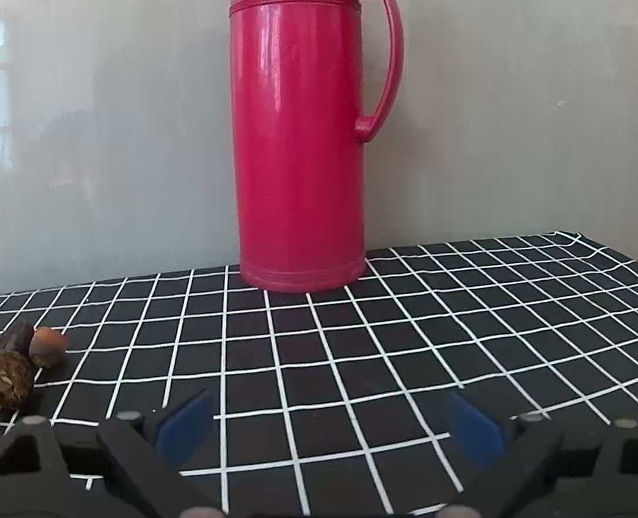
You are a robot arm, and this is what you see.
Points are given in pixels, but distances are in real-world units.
spatial distance the spot at pixel (123,1) to the spot at pixel (532,97):
53 cm.
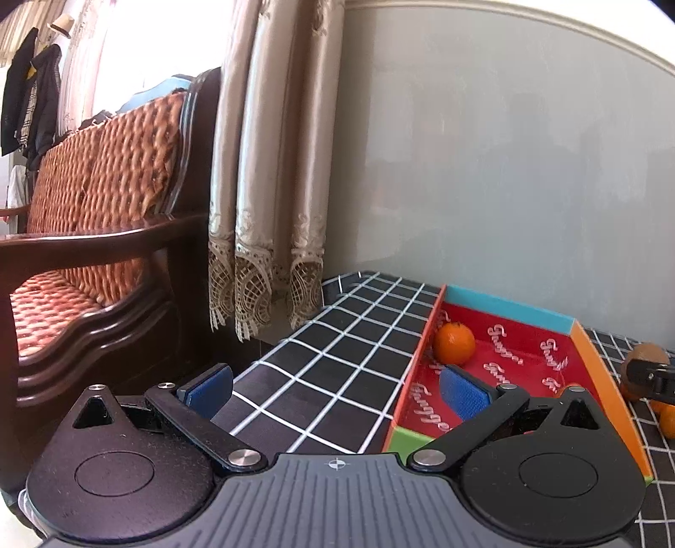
spatial distance the spot at pixel (508,177) to the spot at pixel (285,275):
42 cm.
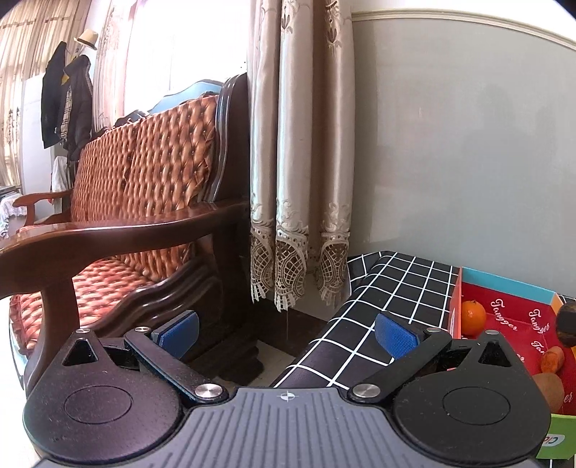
spatial distance the spot at pixel (301,363) to the spot at pixel (64,193):
200 cm.
